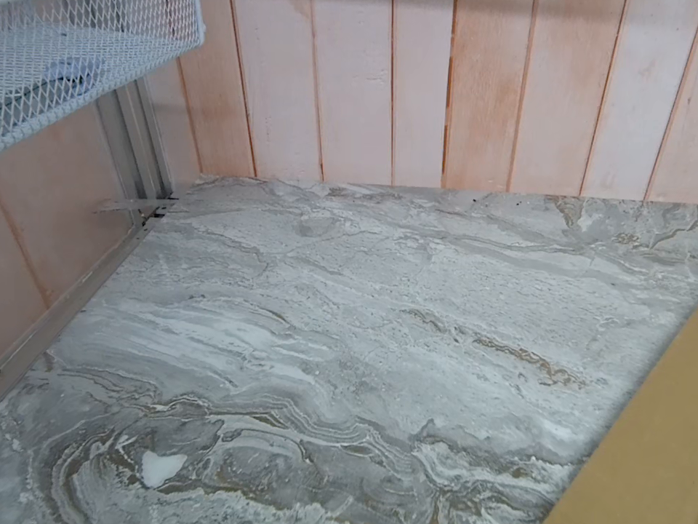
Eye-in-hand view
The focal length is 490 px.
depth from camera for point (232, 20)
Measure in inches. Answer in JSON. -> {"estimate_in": 17.6}
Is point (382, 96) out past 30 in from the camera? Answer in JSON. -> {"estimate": false}
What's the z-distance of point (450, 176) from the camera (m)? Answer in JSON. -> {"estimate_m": 0.477}
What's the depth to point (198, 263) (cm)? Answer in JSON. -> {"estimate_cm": 38.7}
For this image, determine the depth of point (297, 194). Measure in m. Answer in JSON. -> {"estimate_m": 0.471}
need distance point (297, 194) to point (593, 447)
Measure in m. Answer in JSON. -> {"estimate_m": 0.326}
